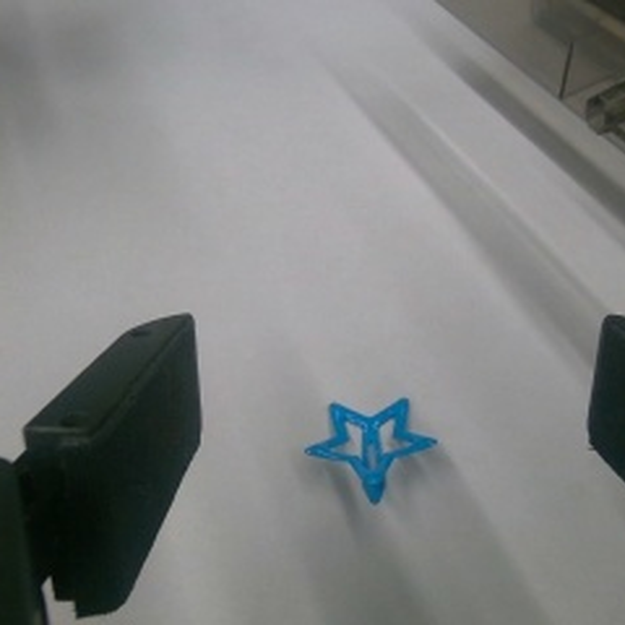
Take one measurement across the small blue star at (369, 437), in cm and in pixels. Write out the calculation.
Physical span ≈ 2.3 cm
Endpoints: (347, 460), (408, 399)
Span in pixels = √((408 − 347)² + (460 − 399)²) = 86 px
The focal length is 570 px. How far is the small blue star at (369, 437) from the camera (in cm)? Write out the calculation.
Depth = focal length × physical span / span in pixels = 570 × 2.3 / 86 = 15.2 cm
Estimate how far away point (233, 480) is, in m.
0.144
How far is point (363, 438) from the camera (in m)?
0.145
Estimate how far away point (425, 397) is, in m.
0.152
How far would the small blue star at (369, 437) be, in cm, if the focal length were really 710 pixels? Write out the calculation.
Depth = focal length × physical span / span in pixels = 710 × 2.3 / 86 = 19.0 cm
